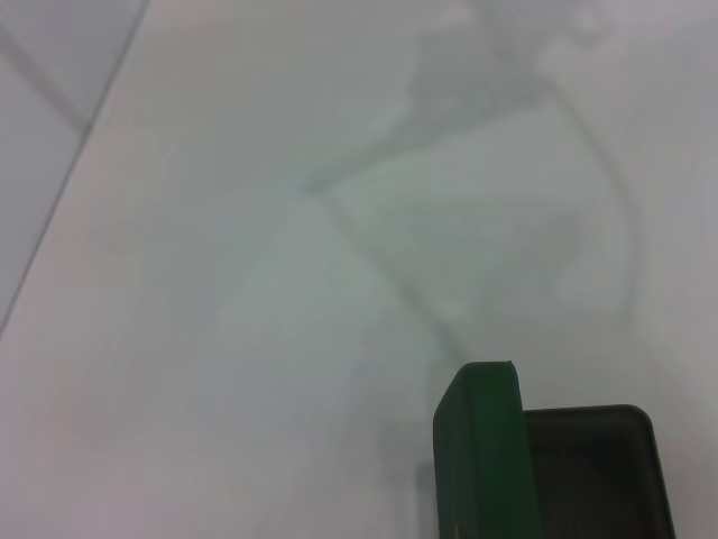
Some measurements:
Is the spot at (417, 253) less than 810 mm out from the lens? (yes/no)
yes
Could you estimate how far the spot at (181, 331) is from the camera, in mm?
approximately 384 mm
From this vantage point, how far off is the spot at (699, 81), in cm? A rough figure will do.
approximately 35 cm
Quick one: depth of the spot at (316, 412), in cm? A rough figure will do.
approximately 34 cm
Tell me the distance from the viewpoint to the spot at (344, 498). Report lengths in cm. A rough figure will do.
approximately 31 cm
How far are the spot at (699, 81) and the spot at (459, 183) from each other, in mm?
approximately 130 mm
